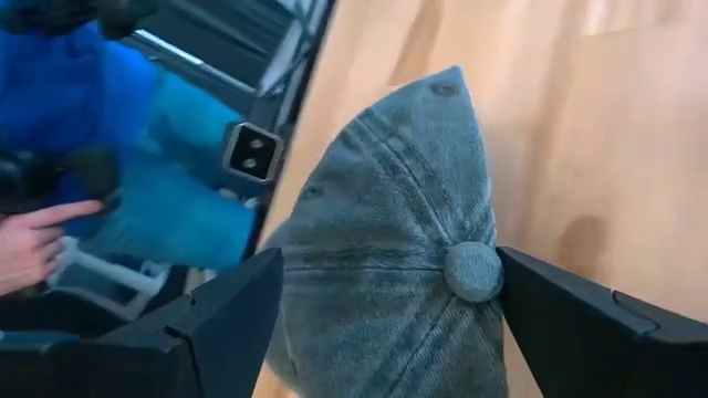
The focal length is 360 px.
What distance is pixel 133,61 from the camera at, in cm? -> Roughly 60.3cm.
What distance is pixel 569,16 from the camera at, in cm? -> Roughly 19.3cm.
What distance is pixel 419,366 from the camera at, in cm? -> Roughly 9.5cm.
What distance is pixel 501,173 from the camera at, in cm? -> Roughly 19.5cm.
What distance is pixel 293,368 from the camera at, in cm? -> Roughly 11.8cm.
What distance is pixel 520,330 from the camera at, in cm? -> Roughly 9.2cm.
